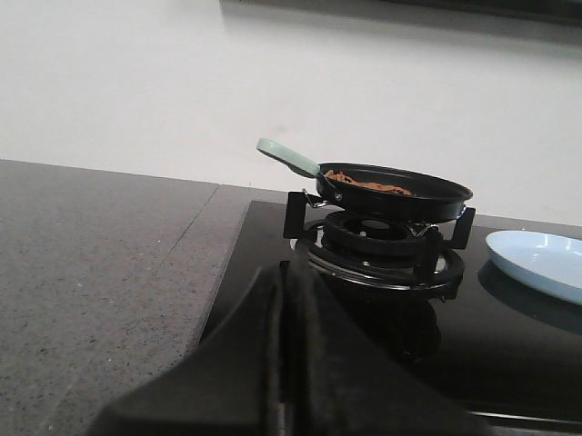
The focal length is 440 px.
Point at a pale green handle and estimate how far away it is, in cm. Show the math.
Pixel: (287, 157)
Endpoints: (257, 142), (318, 174)
Span in pixels = √((318 − 257)² + (174 − 142)²) = 69 px
Real span ≈ 6.2 cm
Distance from the camera = focal length × real span / span in pixels = 440 × 6.2 / 69 = 39.5 cm
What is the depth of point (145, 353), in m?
0.285
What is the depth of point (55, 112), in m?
0.718
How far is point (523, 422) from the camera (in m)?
0.257
